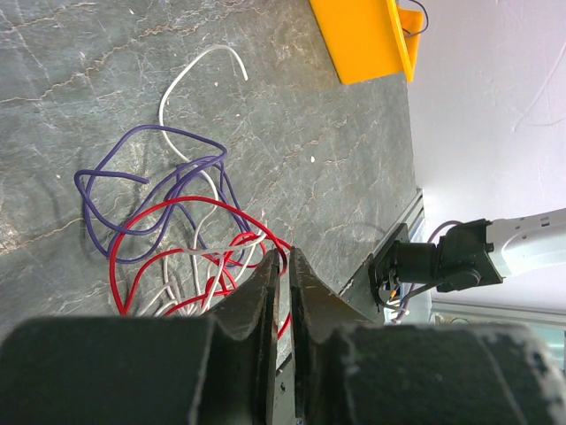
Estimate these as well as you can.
Do we move right or left to line up with the yellow bin located at (368,46)?
right

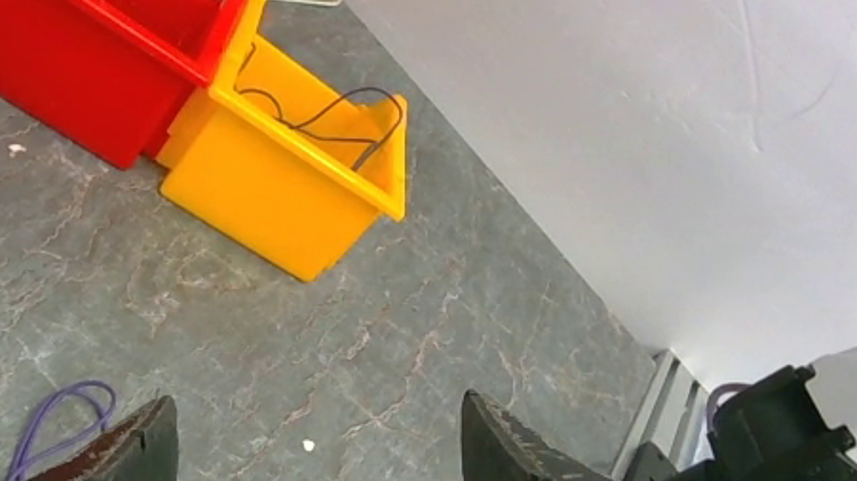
Do we move right or left to line up with the yellow bin located at (282,191)?
left

